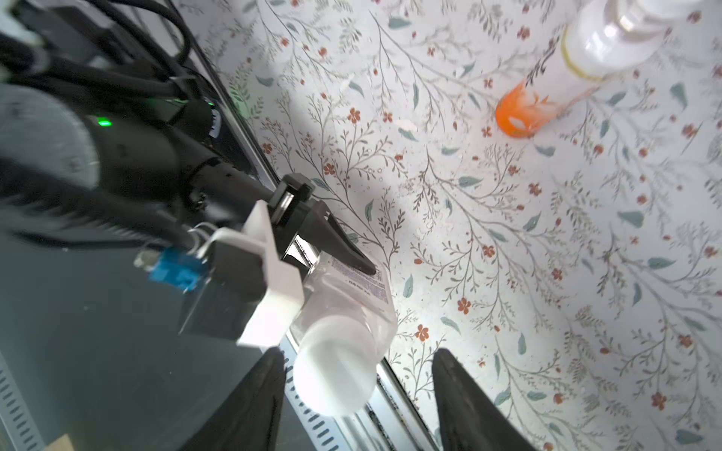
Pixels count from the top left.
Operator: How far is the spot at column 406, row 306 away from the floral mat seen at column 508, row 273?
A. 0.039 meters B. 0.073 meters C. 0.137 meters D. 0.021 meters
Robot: C
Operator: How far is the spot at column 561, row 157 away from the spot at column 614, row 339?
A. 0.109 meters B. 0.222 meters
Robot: B
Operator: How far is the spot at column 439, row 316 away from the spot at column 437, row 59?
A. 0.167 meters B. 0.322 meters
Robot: B
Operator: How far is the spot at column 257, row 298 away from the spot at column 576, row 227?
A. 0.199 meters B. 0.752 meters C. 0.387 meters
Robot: C
